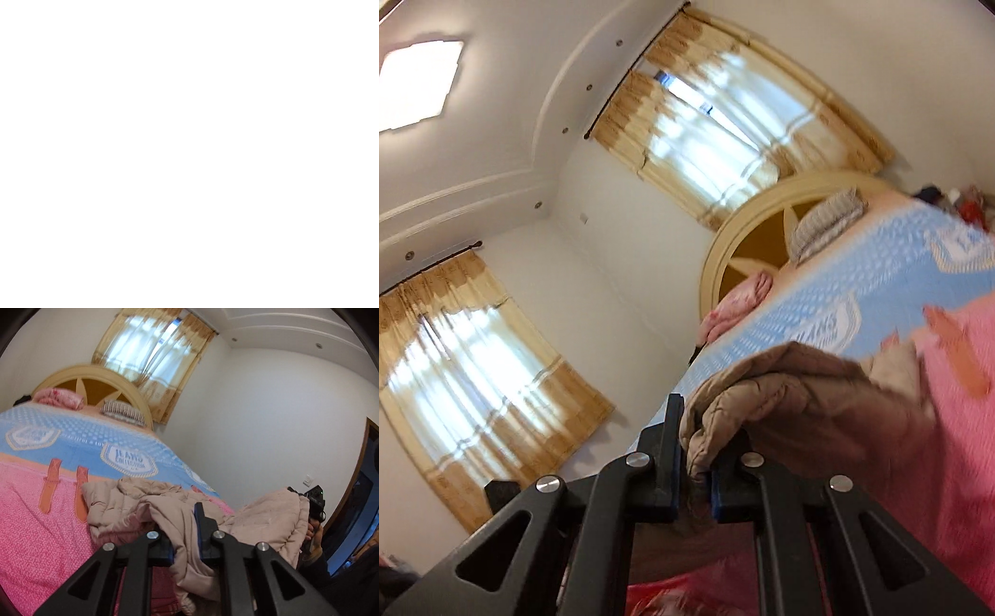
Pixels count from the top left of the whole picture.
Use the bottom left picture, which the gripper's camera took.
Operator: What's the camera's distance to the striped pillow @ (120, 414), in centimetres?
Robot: 148.1 centimetres
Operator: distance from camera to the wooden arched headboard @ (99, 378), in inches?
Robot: 51.4 inches
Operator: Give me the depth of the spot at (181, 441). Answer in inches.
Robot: 97.6 inches
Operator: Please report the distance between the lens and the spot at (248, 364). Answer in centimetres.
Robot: 161.9 centimetres
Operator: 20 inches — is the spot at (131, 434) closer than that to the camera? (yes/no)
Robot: no
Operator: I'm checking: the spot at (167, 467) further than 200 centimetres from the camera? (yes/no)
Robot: no
